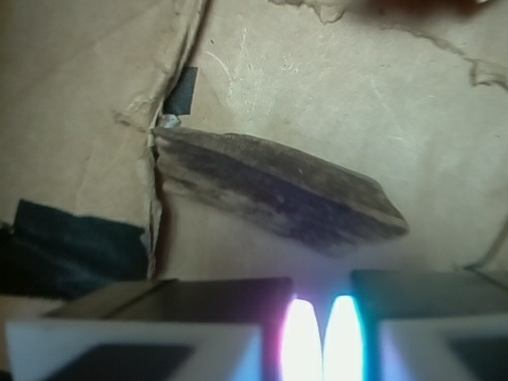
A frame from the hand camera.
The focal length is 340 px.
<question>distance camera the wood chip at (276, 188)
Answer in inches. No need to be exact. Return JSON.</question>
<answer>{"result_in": 4}</answer>
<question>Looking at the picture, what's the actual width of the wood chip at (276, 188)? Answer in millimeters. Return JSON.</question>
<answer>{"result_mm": 25}</answer>
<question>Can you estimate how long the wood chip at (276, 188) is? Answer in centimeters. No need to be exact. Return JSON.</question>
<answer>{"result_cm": 7}</answer>
